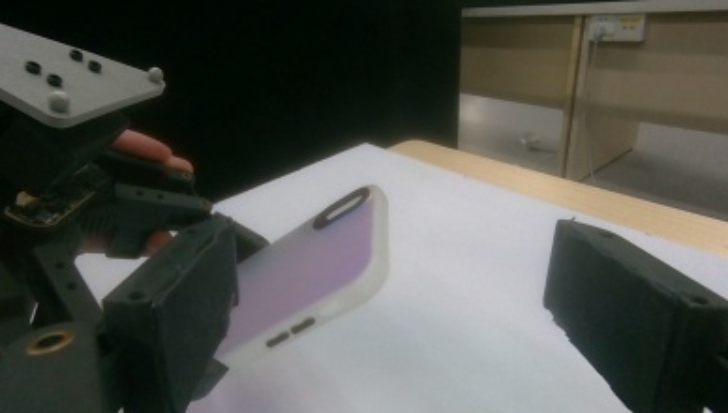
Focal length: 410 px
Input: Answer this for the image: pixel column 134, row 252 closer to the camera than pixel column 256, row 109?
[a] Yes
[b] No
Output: [a]
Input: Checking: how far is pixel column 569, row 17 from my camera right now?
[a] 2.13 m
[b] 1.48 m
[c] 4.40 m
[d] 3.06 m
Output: [b]
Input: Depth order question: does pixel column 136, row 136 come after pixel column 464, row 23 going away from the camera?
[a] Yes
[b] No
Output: [b]
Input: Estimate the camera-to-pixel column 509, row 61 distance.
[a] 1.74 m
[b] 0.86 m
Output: [a]
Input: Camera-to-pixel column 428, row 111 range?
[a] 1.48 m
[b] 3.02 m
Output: [a]
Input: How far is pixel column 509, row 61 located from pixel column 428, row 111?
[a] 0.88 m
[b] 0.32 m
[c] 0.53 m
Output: [c]
